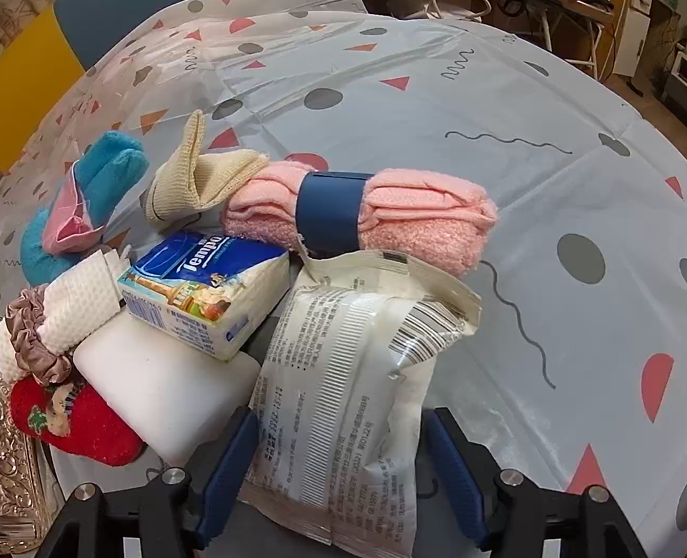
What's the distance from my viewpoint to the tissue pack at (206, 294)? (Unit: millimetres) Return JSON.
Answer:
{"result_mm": 119}
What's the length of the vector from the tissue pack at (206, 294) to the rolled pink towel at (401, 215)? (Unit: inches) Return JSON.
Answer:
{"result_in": 3.2}
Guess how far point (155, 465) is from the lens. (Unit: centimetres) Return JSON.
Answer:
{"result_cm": 12.5}
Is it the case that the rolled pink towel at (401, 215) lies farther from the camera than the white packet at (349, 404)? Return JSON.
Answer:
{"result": true}
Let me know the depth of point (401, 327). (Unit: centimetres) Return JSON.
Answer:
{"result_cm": 10.3}
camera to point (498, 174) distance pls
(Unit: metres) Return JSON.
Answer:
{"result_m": 0.171}
